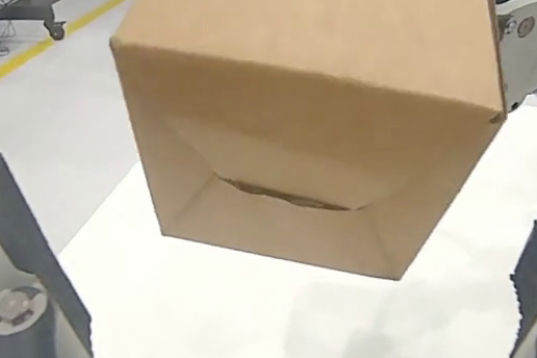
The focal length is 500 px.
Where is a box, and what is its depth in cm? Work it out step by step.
Position in the image: (308, 68)
Opposite edges: (111, 40), (502, 107)
Size in the image = √((502 - 111)² + (107 - 40)²) = 397 px
True size ≈ 7.6 cm
Distance = focal length × true size / size in the image = 500 × 7.6 / 397 = 9.6 cm
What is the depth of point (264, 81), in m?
0.10
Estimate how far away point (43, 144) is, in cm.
176.0
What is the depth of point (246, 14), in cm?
10.1
